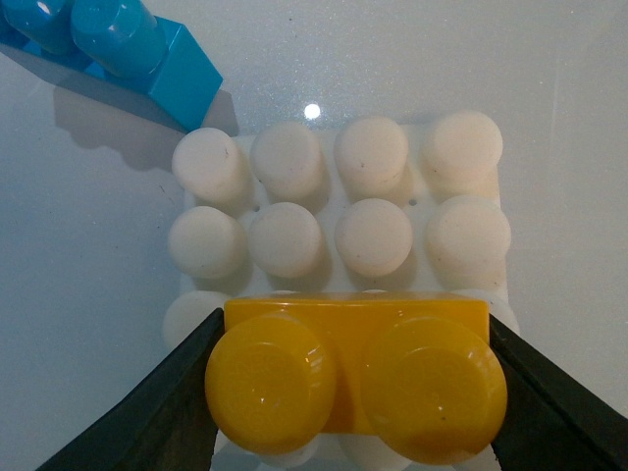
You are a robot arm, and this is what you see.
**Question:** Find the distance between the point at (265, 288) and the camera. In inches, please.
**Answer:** Depth: 5.8 inches.

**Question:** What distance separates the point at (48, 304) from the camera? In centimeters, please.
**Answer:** It's roughly 18.2 centimeters from the lens.

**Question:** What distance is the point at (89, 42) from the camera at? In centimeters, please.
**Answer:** Somewhere near 12.6 centimeters.

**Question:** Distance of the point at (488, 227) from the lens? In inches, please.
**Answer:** Looks like 5.0 inches.

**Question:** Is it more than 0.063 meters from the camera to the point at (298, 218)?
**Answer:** Yes.

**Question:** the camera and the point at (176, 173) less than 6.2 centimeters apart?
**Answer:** No.

